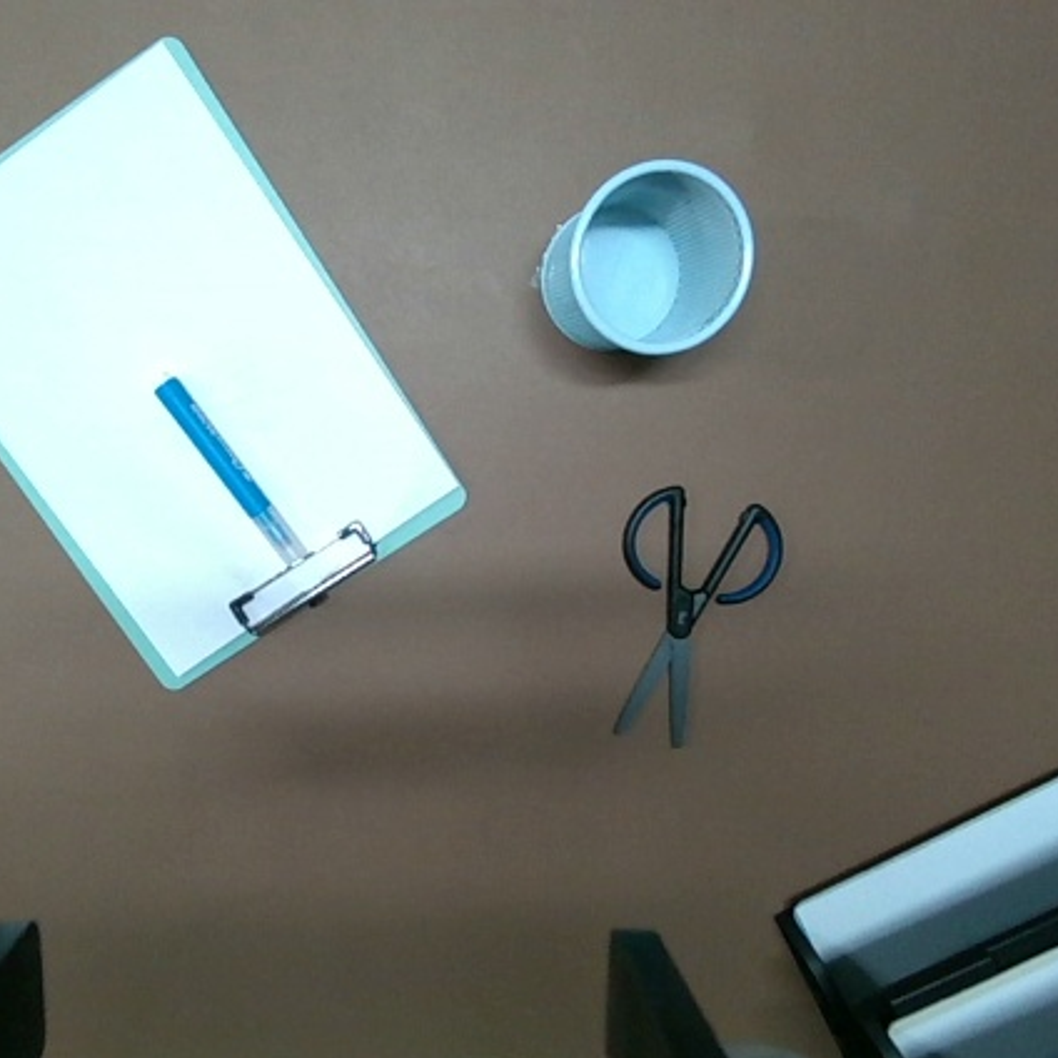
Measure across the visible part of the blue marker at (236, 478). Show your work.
Real size ≈ 12.9 cm
Edge pixels: (163, 382), (297, 559)
Size in the image = √((297 − 163)² + (559 − 382)²) = 222 px
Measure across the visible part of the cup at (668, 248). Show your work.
Real size ≈ 10.7 cm
Edge pixels: (576, 341), (730, 187)
Size in the image = √((730 − 576)² + (341 − 187)²) = 218 px
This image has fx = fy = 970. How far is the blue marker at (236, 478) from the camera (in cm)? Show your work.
Distance = focal length × real size / size in the image = 970 × 12.9 / 222 = 56.4 cm
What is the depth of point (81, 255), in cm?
55.2
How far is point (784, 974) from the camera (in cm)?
64.7
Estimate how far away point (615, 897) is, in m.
0.636
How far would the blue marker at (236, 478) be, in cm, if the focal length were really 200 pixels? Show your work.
Distance = focal length × real size / size in the image = 200 × 12.9 / 222 = 11.6 cm
